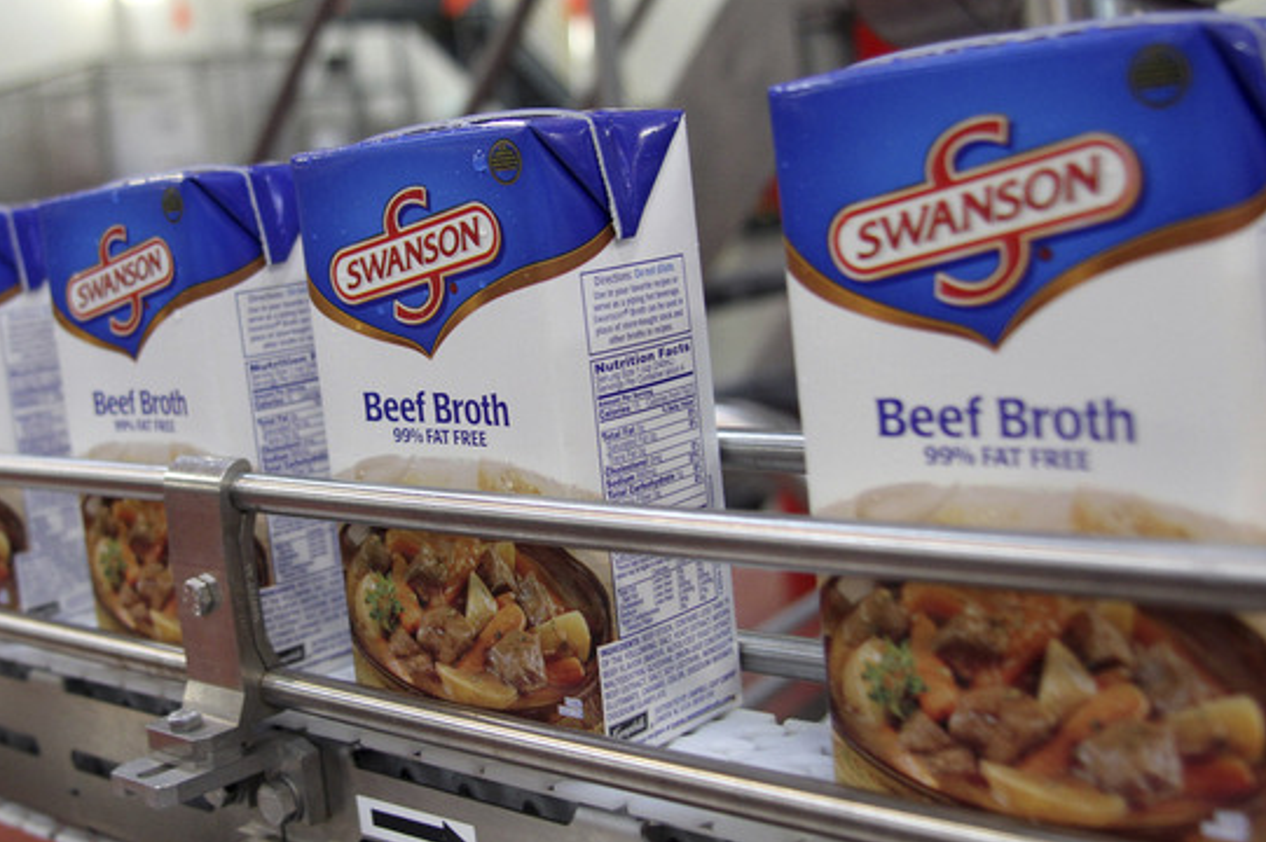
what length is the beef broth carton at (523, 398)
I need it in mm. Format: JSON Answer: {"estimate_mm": 162}
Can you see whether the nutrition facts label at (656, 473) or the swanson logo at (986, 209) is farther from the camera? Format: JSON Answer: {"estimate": "nutrition facts label"}
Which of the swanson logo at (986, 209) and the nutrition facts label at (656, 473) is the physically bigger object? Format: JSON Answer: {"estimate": "nutrition facts label"}
